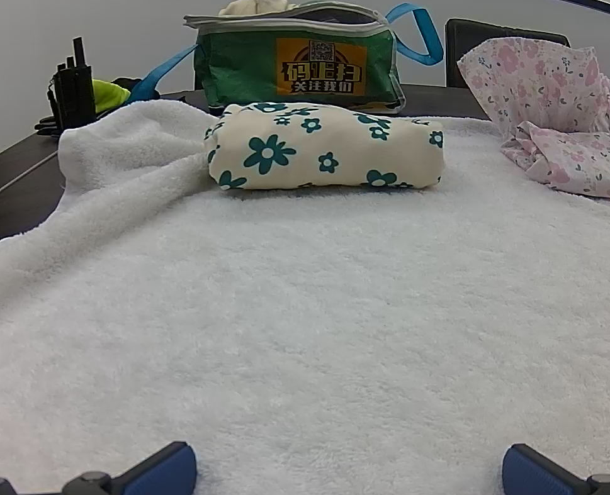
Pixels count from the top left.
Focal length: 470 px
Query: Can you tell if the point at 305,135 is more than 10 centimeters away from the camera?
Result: yes
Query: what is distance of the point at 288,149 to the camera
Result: Maybe 33.5 centimeters.
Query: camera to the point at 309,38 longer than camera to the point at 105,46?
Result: no
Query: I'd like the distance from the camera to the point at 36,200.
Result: 41.3 centimeters or so.
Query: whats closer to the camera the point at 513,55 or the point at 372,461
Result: Going with the point at 372,461.
